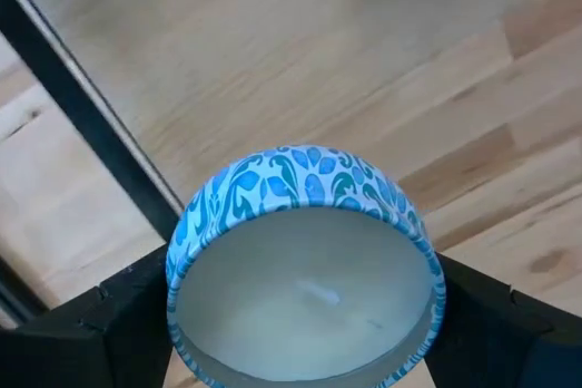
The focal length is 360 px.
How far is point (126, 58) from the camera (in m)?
0.278
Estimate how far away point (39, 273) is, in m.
0.337
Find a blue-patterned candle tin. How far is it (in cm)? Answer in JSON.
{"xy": [292, 177], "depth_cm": 7.1}
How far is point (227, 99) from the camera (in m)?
0.291
